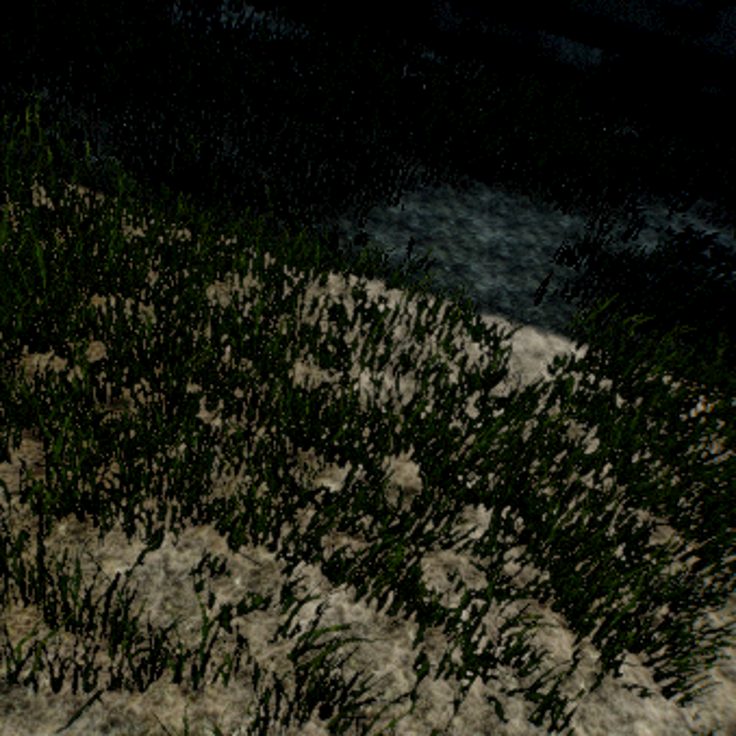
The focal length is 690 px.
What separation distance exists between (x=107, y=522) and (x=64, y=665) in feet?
3.19

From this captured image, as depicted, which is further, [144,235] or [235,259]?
[144,235]

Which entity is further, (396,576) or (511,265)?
(511,265)

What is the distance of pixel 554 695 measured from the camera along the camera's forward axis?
149 inches

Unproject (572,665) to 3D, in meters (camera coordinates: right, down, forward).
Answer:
(1.12, 1.66, 3.88)

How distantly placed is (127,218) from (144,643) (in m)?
3.80

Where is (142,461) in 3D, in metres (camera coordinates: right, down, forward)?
(-1.39, 0.58, 4.15)

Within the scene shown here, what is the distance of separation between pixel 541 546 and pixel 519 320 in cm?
272

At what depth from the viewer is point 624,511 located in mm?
5041

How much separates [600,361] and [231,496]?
12.8ft

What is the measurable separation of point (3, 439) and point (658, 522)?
4365 millimetres

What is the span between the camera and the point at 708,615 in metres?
4.54

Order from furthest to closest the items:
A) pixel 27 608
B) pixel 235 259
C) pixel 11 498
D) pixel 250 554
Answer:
pixel 235 259 → pixel 250 554 → pixel 11 498 → pixel 27 608

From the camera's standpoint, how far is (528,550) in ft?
13.7

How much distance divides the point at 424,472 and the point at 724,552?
2147 mm

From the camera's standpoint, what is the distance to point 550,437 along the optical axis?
198 inches

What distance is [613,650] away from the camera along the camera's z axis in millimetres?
3934

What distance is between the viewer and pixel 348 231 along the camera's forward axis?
6.95 meters

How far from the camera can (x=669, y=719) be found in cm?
388

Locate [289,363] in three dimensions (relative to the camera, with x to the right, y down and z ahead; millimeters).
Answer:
(-583, -20, 5036)

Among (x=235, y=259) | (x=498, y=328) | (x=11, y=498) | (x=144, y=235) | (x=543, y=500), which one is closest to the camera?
(x=11, y=498)

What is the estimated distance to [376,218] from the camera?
7312 mm

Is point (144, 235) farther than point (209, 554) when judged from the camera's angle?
Yes
